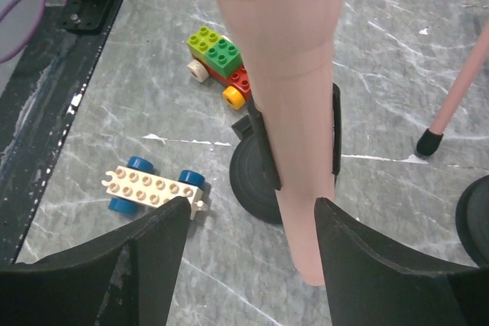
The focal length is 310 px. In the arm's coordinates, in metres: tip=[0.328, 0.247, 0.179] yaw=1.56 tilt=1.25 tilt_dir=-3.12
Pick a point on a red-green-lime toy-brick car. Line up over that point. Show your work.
Red-green-lime toy-brick car: pixel (217, 62)
Spot straight below the gripper: (274, 249)
Offset right in the image ≈ -0.058 m
Offset up in the image ≈ 0.197 m
Image right, in the arm's axes = (cos(yaw), sin(yaw)) = (cos(1.56), sin(1.56)) = (0.011, 1.000)
Image up, in the arm's axes = (-sin(yaw), cos(yaw)) = (-1.000, 0.011)
Move = offset right × image right + offset up × image up = -0.058 × (0.011, 1.000) + 0.197 × (-1.000, 0.011) = (-0.198, -0.056) m
Target = tip + move = (0.328, 0.247) + (-0.198, -0.056) = (0.130, 0.191) m
Distance to move = √((-0.198)² + (-0.056)²) = 0.206 m
Lined up before the move (within 0.02 m)? 0.206 ≥ 0.02, so no
